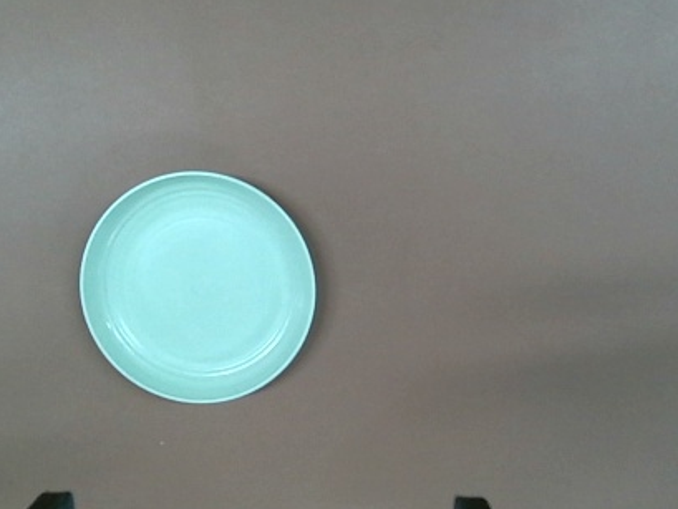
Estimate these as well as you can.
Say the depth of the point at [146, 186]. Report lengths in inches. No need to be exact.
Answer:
21 in
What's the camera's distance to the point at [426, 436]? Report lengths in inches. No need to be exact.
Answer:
23 in
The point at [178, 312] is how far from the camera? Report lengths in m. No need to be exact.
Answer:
0.56 m
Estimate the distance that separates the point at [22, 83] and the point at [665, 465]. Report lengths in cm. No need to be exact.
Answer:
67 cm
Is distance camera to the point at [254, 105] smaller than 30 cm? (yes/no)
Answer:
no
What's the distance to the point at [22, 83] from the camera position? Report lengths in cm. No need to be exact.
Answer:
53 cm
